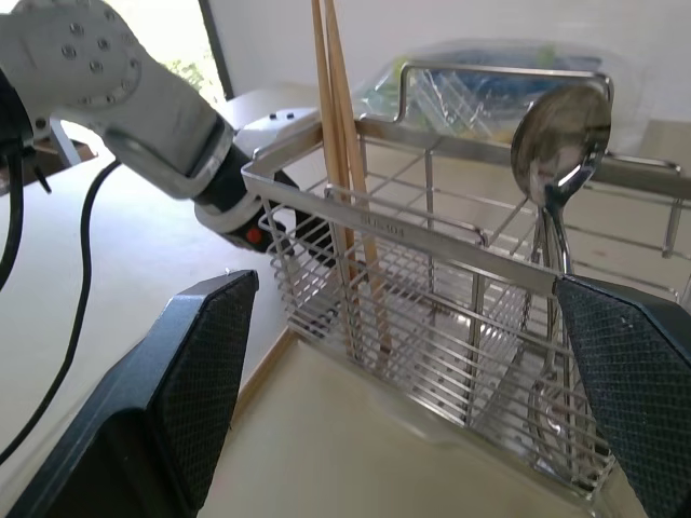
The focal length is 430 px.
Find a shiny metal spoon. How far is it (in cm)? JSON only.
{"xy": [563, 135], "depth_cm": 17.9}
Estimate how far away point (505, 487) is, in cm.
22.6
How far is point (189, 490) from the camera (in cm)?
6.6
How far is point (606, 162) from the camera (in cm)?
19.2
